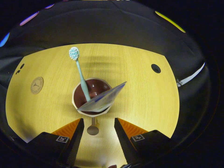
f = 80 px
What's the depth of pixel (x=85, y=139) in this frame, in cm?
About 16.1 centimeters.

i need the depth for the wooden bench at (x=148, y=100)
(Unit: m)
Close to 0.238 meters.

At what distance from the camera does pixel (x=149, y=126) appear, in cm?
20.0 centimeters from the camera.

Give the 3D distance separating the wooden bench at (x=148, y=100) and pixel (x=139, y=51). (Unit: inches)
Somewhere around 10.4 inches.

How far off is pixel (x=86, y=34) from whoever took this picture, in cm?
Maybe 25.0 centimeters.

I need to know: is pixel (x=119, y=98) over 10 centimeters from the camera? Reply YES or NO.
YES

